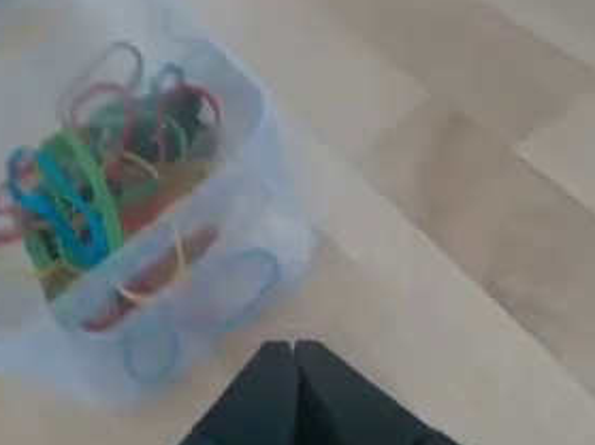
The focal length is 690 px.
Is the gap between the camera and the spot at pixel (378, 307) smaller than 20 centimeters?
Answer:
no
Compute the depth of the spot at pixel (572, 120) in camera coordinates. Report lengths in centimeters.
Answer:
approx. 28.3 centimeters
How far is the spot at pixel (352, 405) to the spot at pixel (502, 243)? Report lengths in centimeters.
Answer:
approx. 19.3 centimeters
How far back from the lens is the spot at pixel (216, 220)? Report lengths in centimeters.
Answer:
approx. 23.4 centimeters
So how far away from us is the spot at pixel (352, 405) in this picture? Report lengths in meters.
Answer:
approx. 0.083 meters
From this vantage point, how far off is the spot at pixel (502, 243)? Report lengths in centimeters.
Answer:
approx. 26.3 centimeters
